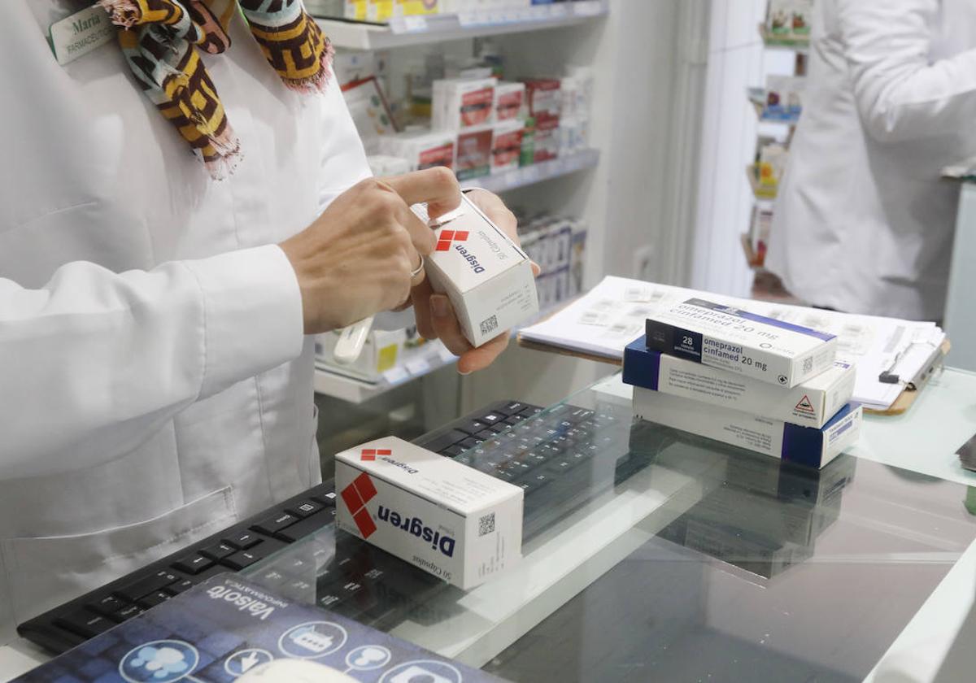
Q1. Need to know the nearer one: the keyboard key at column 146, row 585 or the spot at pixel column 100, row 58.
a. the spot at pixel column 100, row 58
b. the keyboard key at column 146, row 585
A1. b

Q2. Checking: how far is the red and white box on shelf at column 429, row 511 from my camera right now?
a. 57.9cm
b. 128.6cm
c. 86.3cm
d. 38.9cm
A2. c

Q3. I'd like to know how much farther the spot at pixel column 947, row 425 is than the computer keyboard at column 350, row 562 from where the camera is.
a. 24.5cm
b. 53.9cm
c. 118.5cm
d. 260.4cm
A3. a

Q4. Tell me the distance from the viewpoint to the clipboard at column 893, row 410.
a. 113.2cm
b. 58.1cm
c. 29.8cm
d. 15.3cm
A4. a

